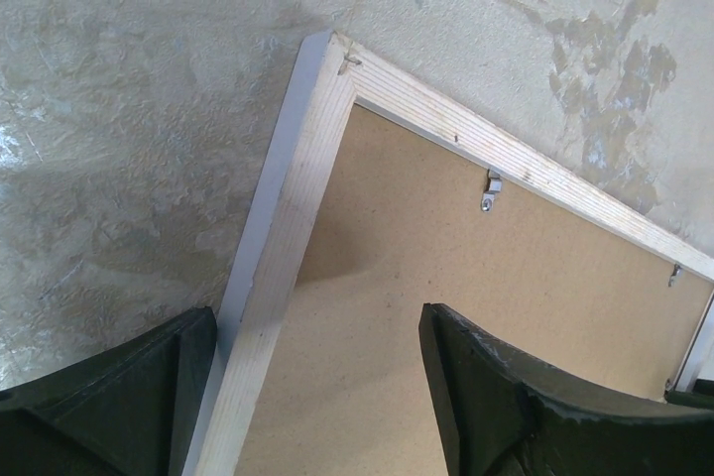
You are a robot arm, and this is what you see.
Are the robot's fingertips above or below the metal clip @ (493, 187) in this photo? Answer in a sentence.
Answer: In the photo, the robot's fingertips are below the metal clip @ (493, 187).
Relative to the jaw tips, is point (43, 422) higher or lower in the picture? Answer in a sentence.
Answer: Point (43, 422) is lower in the picture.
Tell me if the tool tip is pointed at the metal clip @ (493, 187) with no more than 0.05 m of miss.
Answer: Nope.
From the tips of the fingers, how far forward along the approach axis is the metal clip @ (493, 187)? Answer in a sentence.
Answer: For the fingertips to be even with the metal clip @ (493, 187), the arm must advance 7.0 cm.
